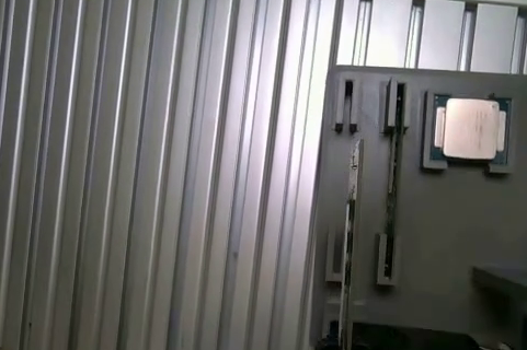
Prompt: How wide is the square silver processor at (470, 125) where the fingers would close on it in meters? No need to be exact. Number only.
Response: 0.05

Prompt: camera to the square silver processor at (470, 125) distance pls
(in meters) No need to be exact. Number only.
Response: 0.30

